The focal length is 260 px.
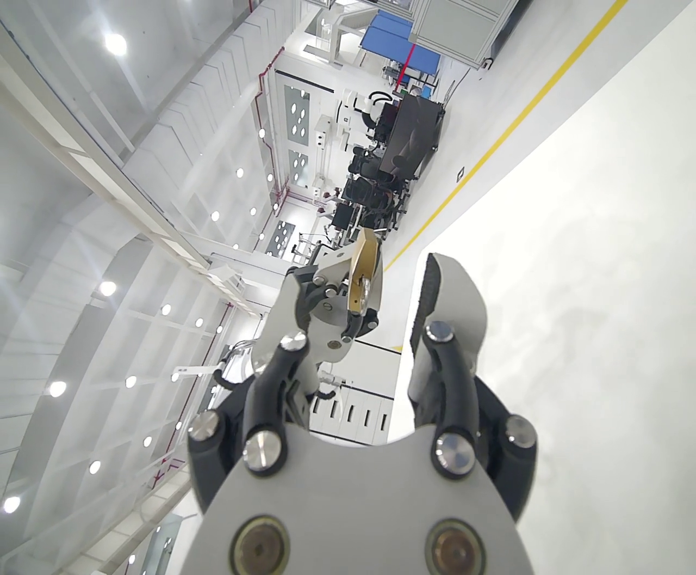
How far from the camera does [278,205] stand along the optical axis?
19.682 feet

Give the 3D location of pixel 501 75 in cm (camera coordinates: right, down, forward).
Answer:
(132.1, -167.4, 208.5)

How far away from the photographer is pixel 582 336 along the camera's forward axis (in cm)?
19.8

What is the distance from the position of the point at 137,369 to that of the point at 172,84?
4500 mm

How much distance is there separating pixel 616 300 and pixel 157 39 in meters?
5.026

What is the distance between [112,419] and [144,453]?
57.15 inches

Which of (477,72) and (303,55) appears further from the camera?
(303,55)

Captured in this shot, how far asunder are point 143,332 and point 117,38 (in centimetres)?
401.0

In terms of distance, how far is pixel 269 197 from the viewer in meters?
5.996

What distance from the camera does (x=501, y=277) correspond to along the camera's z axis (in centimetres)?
32.6

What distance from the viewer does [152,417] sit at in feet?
15.403

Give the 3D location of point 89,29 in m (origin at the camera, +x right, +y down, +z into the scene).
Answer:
(-2.702, -2.563, 2.314)

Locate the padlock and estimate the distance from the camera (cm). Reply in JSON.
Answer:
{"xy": [364, 261], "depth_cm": 16.4}

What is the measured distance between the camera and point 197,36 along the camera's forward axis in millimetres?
3645

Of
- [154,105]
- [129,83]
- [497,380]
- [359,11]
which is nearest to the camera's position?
[497,380]

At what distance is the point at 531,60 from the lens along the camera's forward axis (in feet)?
5.405

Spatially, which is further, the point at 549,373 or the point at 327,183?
the point at 327,183

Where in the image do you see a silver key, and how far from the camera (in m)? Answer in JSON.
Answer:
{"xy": [367, 288], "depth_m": 0.168}

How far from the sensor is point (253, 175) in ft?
18.989
